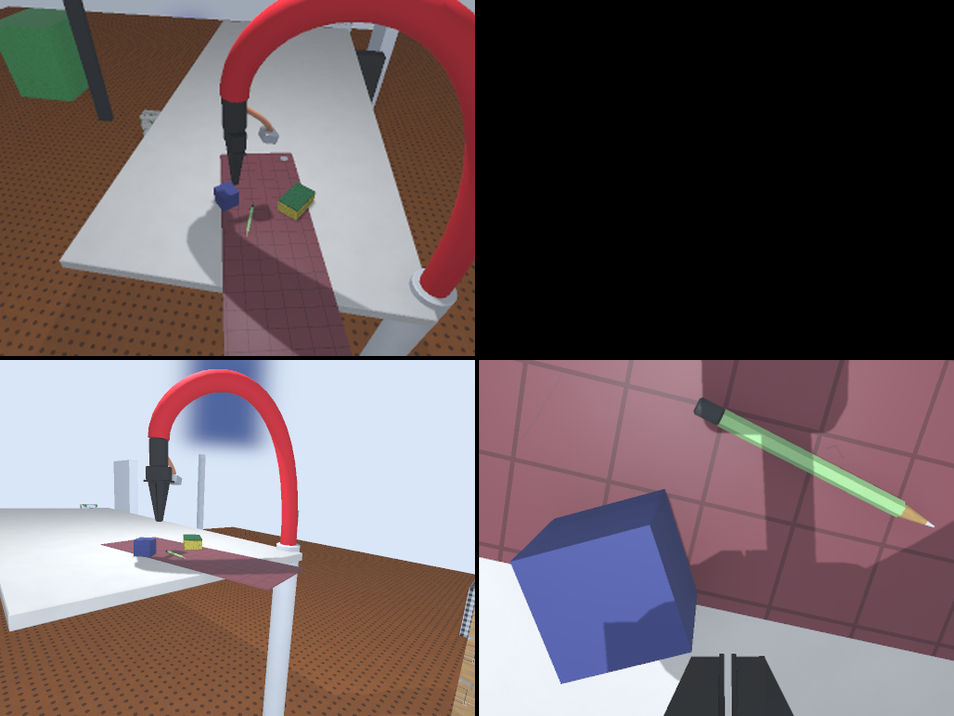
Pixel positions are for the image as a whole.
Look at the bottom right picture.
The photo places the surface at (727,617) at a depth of two hundred forty-seven millimetres.
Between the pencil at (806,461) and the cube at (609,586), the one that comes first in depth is the cube.
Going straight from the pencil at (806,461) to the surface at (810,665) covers one hundred millimetres.
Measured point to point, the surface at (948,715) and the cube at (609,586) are one hundred eighty-three millimetres apart.
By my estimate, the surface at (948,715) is two hundred sixty-four millimetres from the camera.
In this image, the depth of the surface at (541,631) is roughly one hundred ninety-three millimetres.
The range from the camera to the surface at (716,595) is two hundred forty-three millimetres.
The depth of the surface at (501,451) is two hundred twenty-two millimetres.
